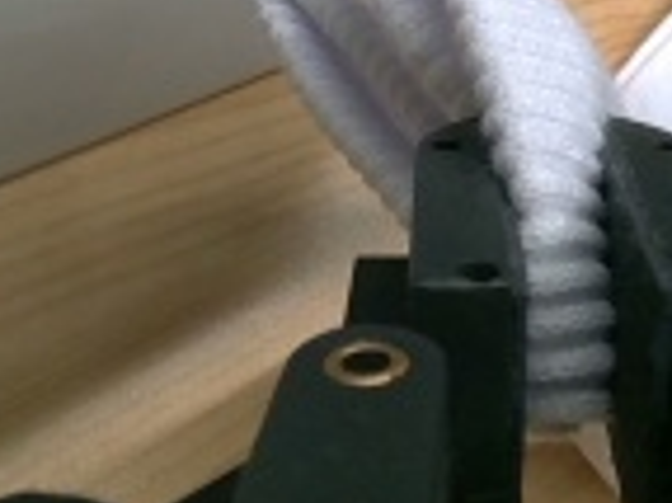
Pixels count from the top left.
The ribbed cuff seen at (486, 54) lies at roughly 12 cm from the camera.
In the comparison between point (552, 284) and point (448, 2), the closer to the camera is point (552, 284).
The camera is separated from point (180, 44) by 25 cm.
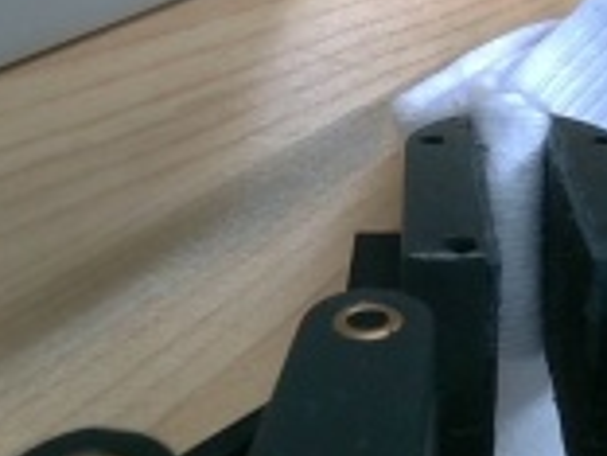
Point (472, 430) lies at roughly 8 cm from the camera.
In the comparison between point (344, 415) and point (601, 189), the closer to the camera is point (344, 415).
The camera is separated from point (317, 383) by 7 cm.
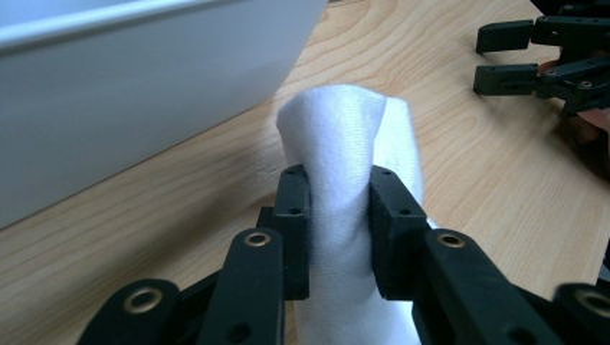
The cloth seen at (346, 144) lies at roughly 9 cm from the camera.
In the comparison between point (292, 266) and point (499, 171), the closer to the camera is point (292, 266).
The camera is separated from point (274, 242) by 7 cm.
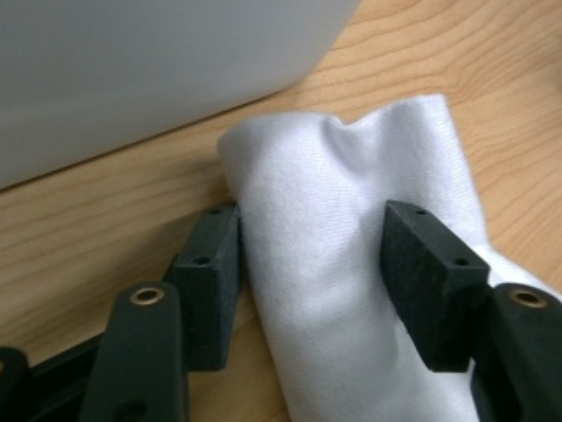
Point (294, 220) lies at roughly 10 cm from the camera.
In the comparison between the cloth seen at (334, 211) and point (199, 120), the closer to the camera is the cloth seen at (334, 211).
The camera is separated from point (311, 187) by 10 cm.
